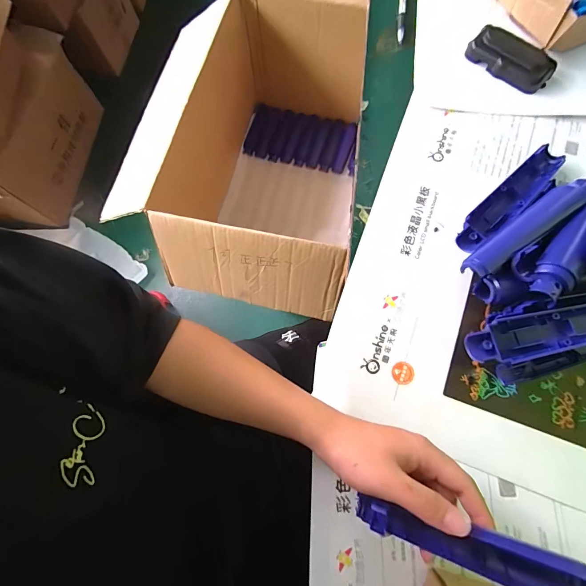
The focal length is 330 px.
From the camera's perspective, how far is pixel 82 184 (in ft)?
4.247

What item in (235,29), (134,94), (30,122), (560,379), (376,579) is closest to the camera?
(376,579)

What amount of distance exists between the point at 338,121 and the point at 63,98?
3.253 ft

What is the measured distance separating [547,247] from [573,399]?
0.152 m

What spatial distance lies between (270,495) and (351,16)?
3.001 ft

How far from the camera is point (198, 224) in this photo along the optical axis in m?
0.540

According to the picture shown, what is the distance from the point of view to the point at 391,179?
40.1 cm

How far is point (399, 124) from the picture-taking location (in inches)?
16.65

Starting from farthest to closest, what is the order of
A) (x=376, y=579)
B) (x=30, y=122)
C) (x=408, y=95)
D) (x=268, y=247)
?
(x=30, y=122) → (x=268, y=247) → (x=408, y=95) → (x=376, y=579)

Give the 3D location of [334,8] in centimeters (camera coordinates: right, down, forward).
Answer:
(8.9, -61.0, 70.9)

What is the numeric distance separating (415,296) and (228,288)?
0.381 metres

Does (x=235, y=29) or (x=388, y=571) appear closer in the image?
(x=388, y=571)

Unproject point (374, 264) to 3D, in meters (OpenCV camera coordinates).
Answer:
(0.090, -0.032, 0.369)

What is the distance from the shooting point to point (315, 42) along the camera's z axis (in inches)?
31.54

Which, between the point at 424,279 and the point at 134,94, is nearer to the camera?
the point at 424,279

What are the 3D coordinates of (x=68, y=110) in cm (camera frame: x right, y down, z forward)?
(-80.9, -65.7, 119.2)

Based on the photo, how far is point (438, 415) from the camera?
0.327 metres

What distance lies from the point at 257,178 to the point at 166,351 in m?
0.692

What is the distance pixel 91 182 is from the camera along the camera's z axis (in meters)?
1.313

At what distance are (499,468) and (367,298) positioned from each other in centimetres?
20.2

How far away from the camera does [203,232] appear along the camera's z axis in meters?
0.549

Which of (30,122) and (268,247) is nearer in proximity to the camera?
(268,247)

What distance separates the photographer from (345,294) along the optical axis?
0.360 m
